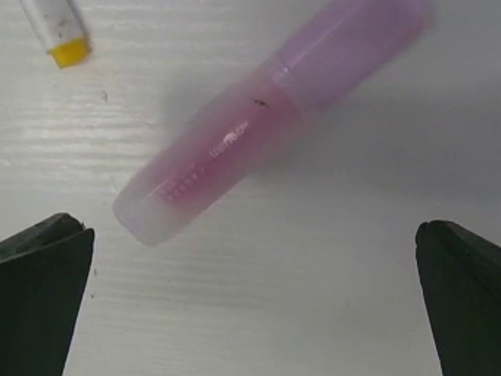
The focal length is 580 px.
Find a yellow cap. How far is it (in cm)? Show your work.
Location: (69, 53)
Endpoints: (55, 58), (89, 47)
Size in pixels = sqrt((89 - 55)^2 + (58 - 47)^2) = 36 px
Real size: about 1.1 cm
Depth = focal length * real size / size in pixels = 580 * 1.1 / 36 = 17.7 cm
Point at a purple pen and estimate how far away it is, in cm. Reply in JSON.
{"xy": [377, 16], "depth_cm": 16.5}
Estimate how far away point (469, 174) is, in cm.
19.6
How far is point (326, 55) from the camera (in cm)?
17.0
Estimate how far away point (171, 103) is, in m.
0.193
